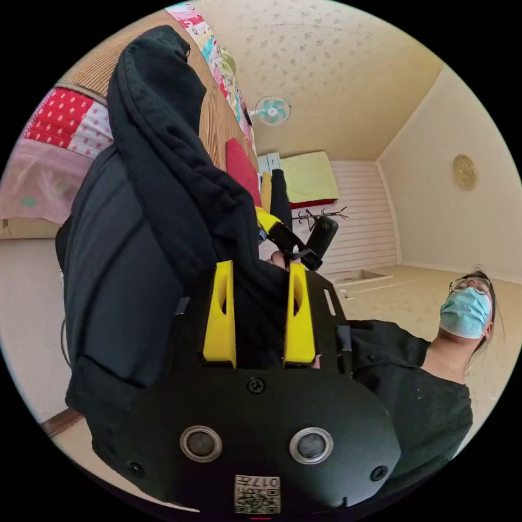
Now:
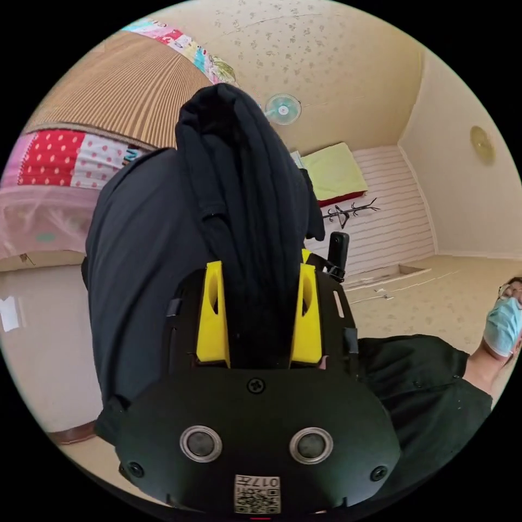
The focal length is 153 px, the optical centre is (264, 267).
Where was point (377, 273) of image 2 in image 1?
[340, 276]
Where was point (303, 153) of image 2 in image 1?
[282, 155]
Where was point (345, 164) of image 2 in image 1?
[321, 171]
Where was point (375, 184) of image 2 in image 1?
[347, 194]
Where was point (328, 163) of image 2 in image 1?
[305, 168]
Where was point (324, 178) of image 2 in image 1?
[299, 182]
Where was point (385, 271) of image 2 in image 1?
[348, 275]
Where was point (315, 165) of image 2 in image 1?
[292, 168]
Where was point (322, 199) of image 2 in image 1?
[294, 202]
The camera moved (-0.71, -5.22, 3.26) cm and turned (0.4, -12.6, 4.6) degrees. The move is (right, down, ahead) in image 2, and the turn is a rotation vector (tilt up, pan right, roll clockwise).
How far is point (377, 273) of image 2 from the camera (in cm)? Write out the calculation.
Same point in image 1: (340, 276)
Lens distortion: too large to triangulate
Estimated depth ≈ 257.9 cm
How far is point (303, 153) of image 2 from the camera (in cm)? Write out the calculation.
Same point in image 1: (282, 155)
Lens distortion: too large to triangulate
Estimated depth ≈ 249.5 cm
